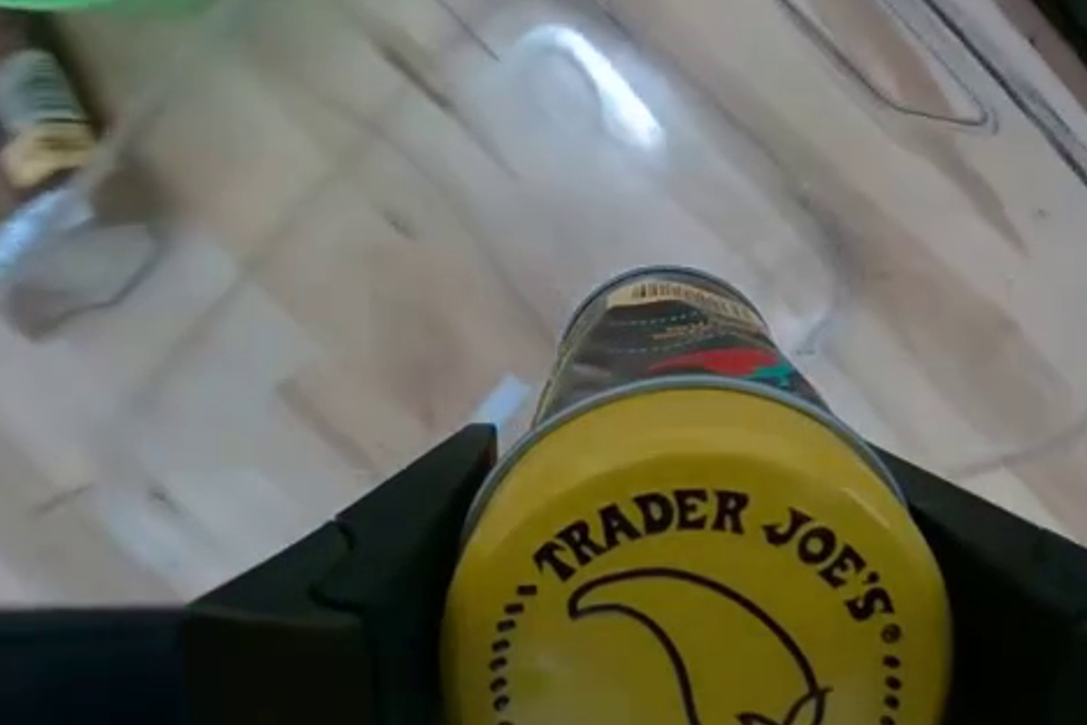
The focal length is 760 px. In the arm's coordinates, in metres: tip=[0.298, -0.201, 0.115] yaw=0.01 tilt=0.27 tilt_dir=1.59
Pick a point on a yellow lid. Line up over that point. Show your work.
Yellow lid: pixel (697, 596)
Going straight down, the gripper lands at: (665, 461)
Error right in the image ≈ -0.001 m
Error up in the image ≈ -0.001 m
Image right, in the arm's axes = (cos(yaw), sin(yaw)) = (cos(0.01), sin(0.01)) = (1.000, 0.010)
Image up, in the arm's axes = (-sin(yaw), cos(yaw)) = (-0.010, 1.000)
Move = error right × image right + error up × image up = -0.001 × (1.000, 0.010) + (-0.001) × (-0.010, 1.000) = (-0.001, -0.001) m
New position = tip + move = (0.298, -0.201) + (-0.001, -0.001) = (0.297, -0.202) m
Distance to move = √((-0.001)² + (-0.001)²) = 0.001 m
Lined up before the move (within 0.02 m)? 0.001 < 0.02, so yes
